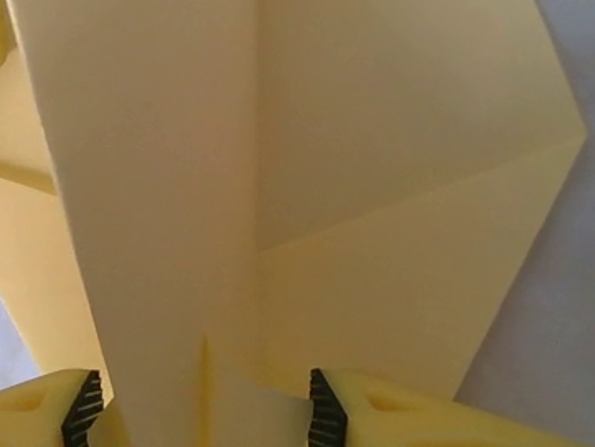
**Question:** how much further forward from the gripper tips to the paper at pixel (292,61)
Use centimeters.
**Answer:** 2.8 cm in the pointing direction.

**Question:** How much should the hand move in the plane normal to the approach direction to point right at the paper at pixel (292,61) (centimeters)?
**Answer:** It's 1.3 cm to the right and 4.2 cm up.

